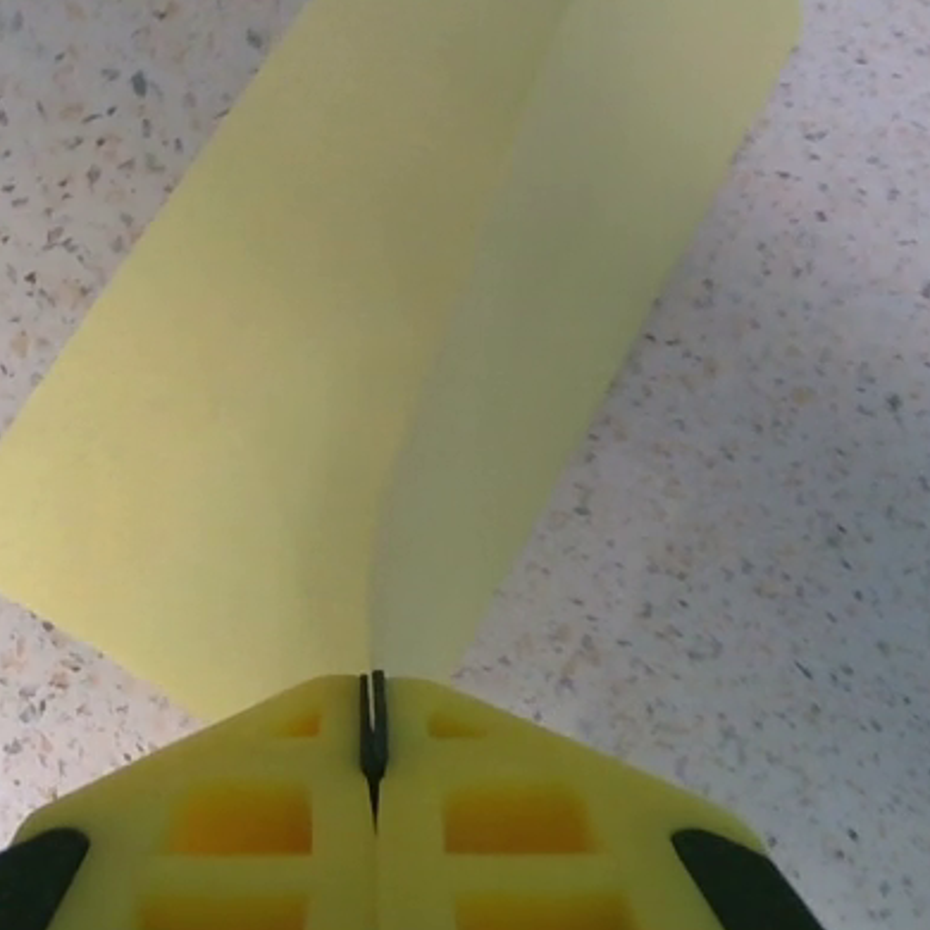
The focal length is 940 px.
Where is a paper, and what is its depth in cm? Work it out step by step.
Pixel: (277, 470)
Edge pixels: (244, 98), (618, 358)
Apparent span = √((618 − 244)² + (358 − 98)²) = 455 px
Actual span ≈ 9.9 cm
Distance from the camera = focal length × actual span ÷ apparent span = 940 × 9.9 ÷ 455 = 20.5 cm
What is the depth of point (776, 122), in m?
0.227
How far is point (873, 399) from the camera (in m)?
0.224
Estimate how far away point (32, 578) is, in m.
0.174
